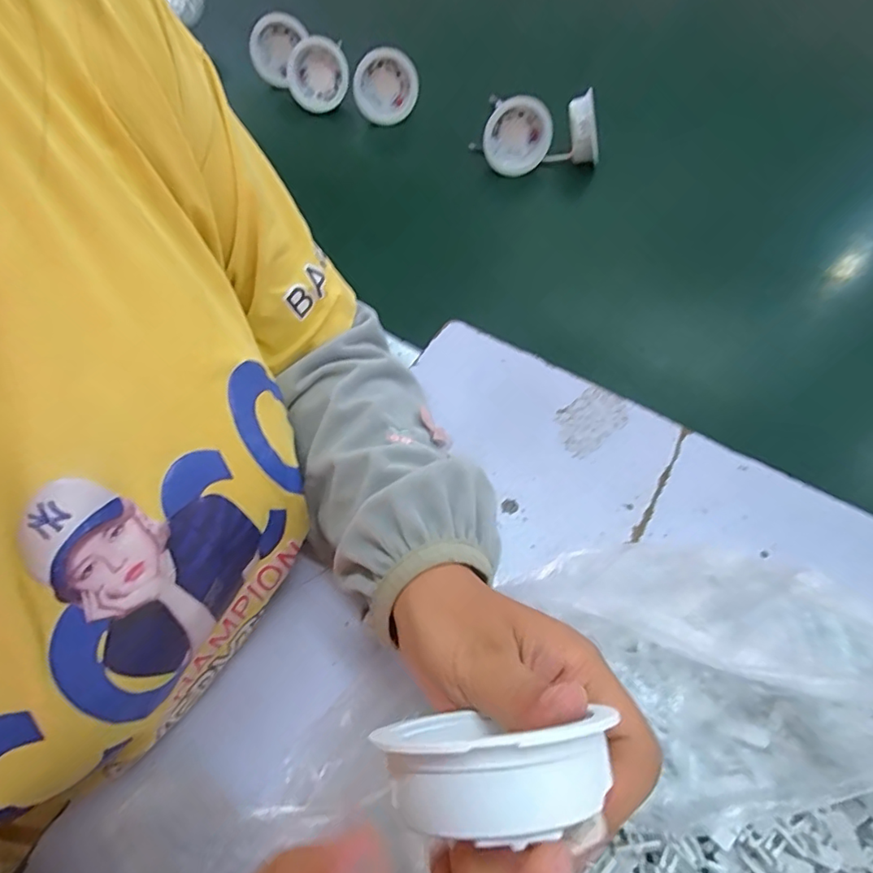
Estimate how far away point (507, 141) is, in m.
0.585
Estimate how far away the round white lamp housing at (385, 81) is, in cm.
65.1
